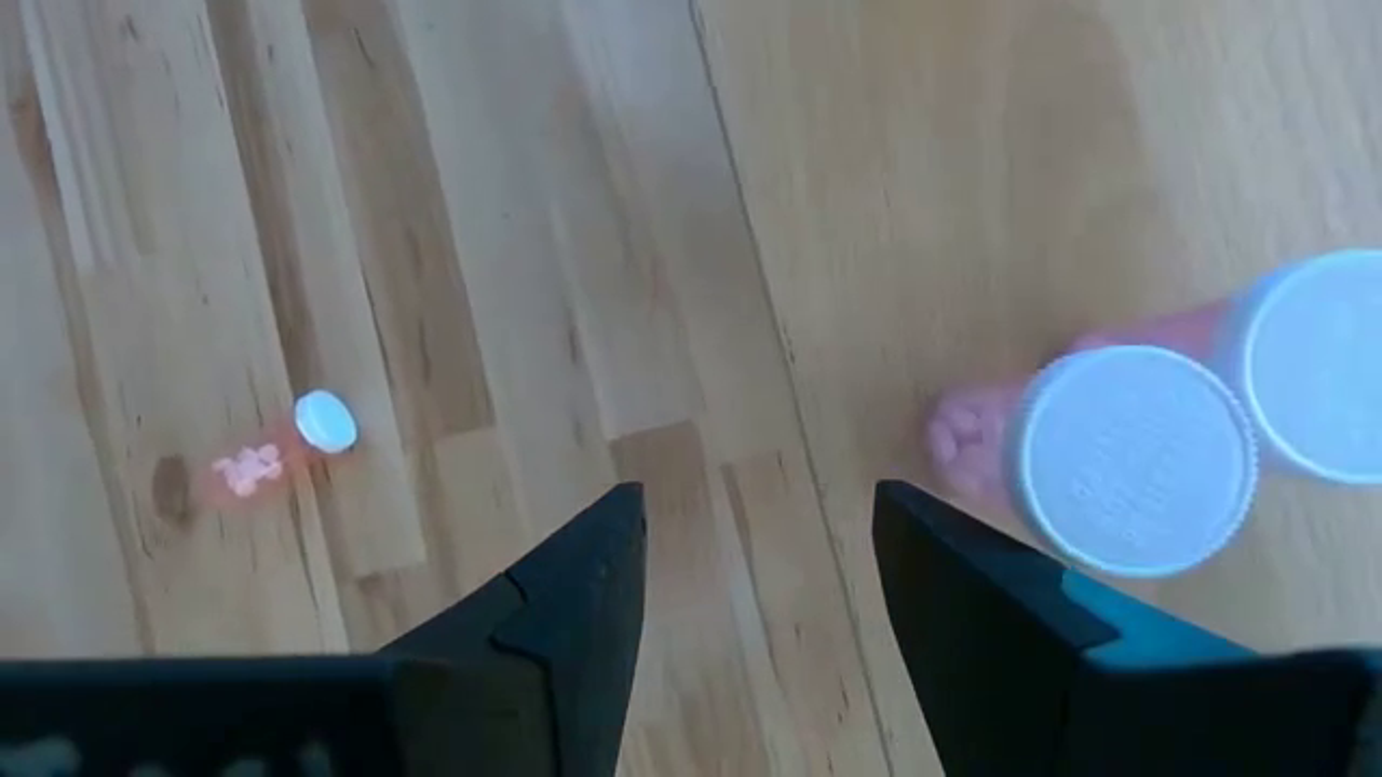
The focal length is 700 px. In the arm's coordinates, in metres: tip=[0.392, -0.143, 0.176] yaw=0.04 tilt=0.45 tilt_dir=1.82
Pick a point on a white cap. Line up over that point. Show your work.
White cap: at (324, 419)
Going straight down, the gripper lands at: (774, 472)
Gap right in the image ≈ -0.186 m
Gap up in the image ≈ 0.020 m
Image right, in the arm's axes = (cos(yaw), sin(yaw)) = (cos(0.04), sin(0.04)) = (0.999, 0.040)
Image up, in the arm's axes = (-sin(yaw), cos(yaw)) = (-0.040, 0.999)
Move = gap right × image right + gap up × image up = -0.186 × (0.999, 0.040) + 0.020 × (-0.040, 0.999) = (-0.187, 0.013) m
Target = tip + move = (0.392, -0.143) + (-0.187, 0.013) = (0.205, -0.130) m
Distance to move = √((-0.187)² + 0.013²) = 0.187 m
Lined up before the move (within 0.02 m)? 0.187 ≥ 0.02, so no
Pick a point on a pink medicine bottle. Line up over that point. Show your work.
Pink medicine bottle: at (251, 471)
Going straight down, the gripper lands at: (774, 472)
Gap right in the image ≈ -0.227 m
Gap up in the image ≈ -0.002 m
Image right, in the arm's axes = (cos(yaw), sin(yaw)) = (cos(0.04), sin(0.04)) = (0.999, 0.040)
Image up, in the arm's axes = (-sin(yaw), cos(yaw)) = (-0.040, 0.999)
Move = gap right × image right + gap up × image up = -0.227 × (0.999, 0.040) + (-0.002) × (-0.040, 0.999) = (-0.227, -0.011) m
Target = tip + move = (0.392, -0.143) + (-0.227, -0.011) = (0.165, -0.154) m
Distance to move = √((-0.227)² + (-0.011)²) = 0.227 m
Lined up before the move (within 0.02 m)? 0.227 ≥ 0.02, so no
